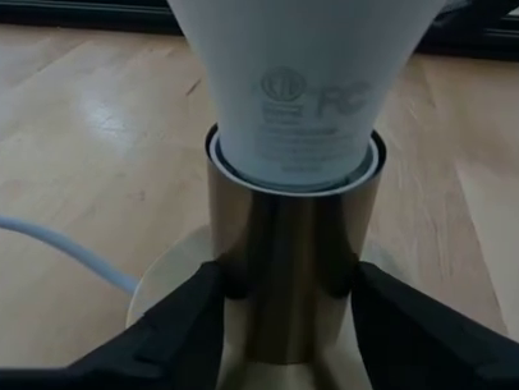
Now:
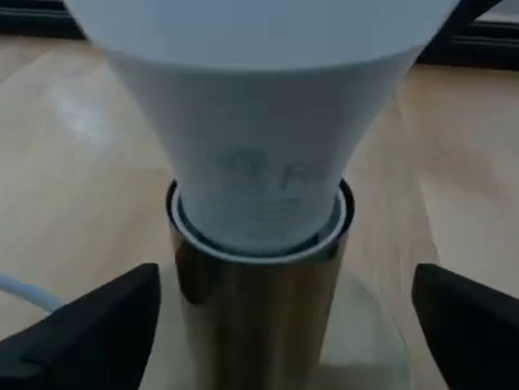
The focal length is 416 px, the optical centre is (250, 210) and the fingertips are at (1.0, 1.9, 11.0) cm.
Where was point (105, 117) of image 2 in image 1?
[139, 101]
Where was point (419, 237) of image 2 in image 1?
[457, 215]
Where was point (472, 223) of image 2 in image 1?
[510, 205]
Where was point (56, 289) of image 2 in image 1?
[104, 254]
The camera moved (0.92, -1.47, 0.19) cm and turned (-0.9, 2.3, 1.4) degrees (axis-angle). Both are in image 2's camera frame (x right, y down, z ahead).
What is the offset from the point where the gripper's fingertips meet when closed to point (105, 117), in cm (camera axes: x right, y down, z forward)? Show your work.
Match in image 1: (139, 101)
Lens distortion: small
With the camera's turn undone = (139, 101) rotated by (0.9, -2.3, -1.4) degrees = (118, 96)
Disparity in y = 96 - 117 = -21 px
Pixels from centre = 96 - 210 = -114 px
Depth = (focal length * move down - pixels from centre * move ahead) / disparity = (416 * (-1.47) - (-114) * 0.19) / (-21) = (-611.52 - (-21.66)) / (-21) = -589.86 / (-21) = 28.1 cm
Right of the camera = (x - centre x) * depth / focal length = (105 - 250) * 28.1 / 416 = -9.8 cm
Down from the camera = (y - centre y) * depth / focal length = (117 - 210) * 28.1 / 416 = -6.3 cm
Offset = (right, down, depth) - fingertips = (-9.8, -6.3, 28.1) - (1.0, 1.9, 11.0) = (-10.8, -8.2, 17.1) cm
Would closing now pinch that exact spot? no
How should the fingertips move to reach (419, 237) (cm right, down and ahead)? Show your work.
Match in image 1: (457, 215)
Lens distortion: small
With the camera's turn undone = (457, 215) rotated by (0.9, -2.3, -1.4) degrees = (437, 204)
Disparity in y = 204 - 237 = -33 px
Pixels from centre = 204 - 210 = -6 px
Depth = (focal length * move down - pixels from centre * move ahead) / disparity = (416 * (-1.47) - (-6) * 0.19) / (-33) = (-611.52 - (-1.14)) / (-33) = -610.38 / (-33) = 18.5 cm
Right of the camera = (x - centre x) * depth / focal length = (419 - 250) * 18.5 / 416 = 7.5 cm
Down from the camera = (y - centre y) * depth / focal length = (237 - 210) * 18.5 / 416 = 1.2 cm
Offset = (right, down, depth) - fingertips = (7.5, 1.2, 18.5) - (1.0, 1.9, 11.0) = (6.5, -0.7, 7.5) cm
Would closing now pinch that exact spot? no
